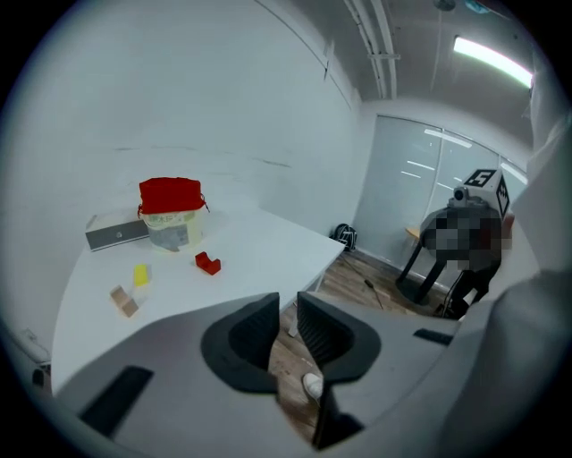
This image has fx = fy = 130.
The distance from the camera to the surface at (307, 177) comes out to 1.21m.
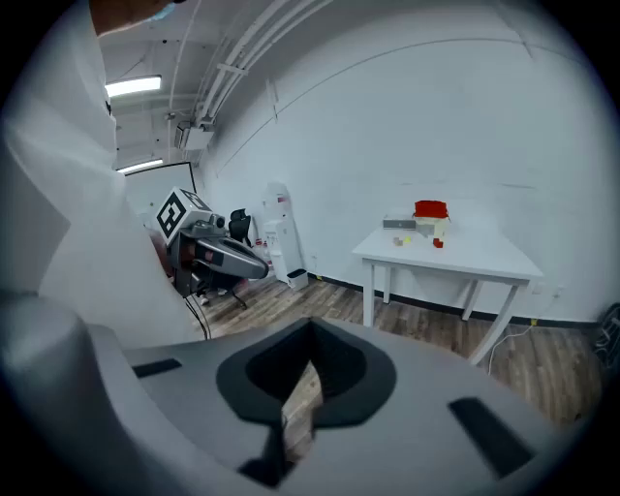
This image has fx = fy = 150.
The distance from the camera to the surface at (408, 214) comes out to 0.93m.
